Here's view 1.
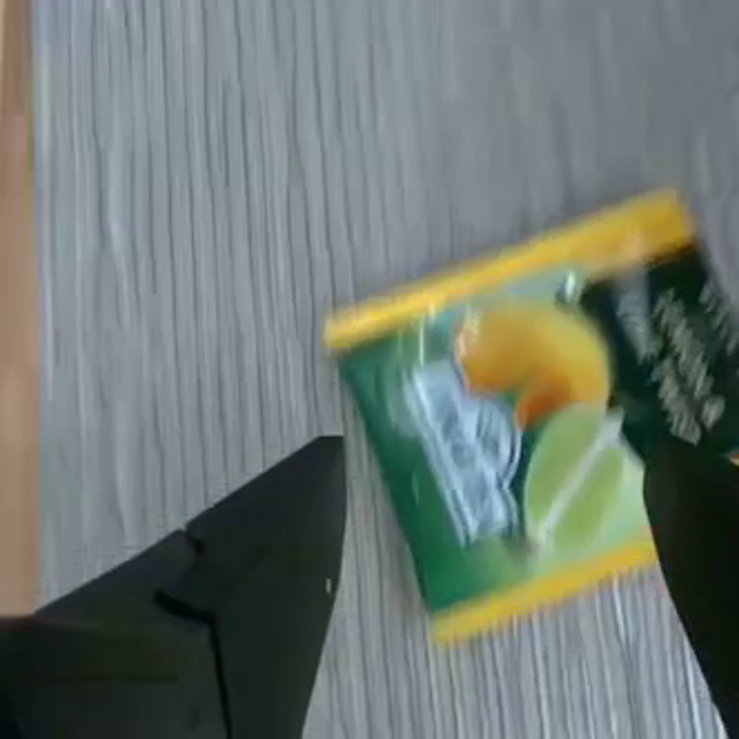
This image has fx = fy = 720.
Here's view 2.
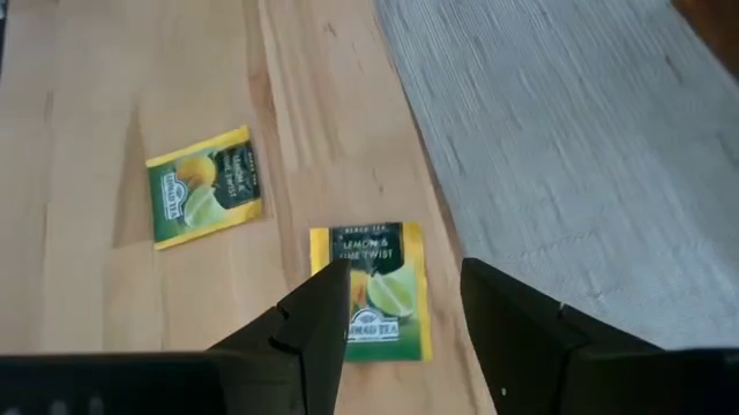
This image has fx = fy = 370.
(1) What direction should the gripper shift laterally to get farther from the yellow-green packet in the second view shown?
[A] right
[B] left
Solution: A
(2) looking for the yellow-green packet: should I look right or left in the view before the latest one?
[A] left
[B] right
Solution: B
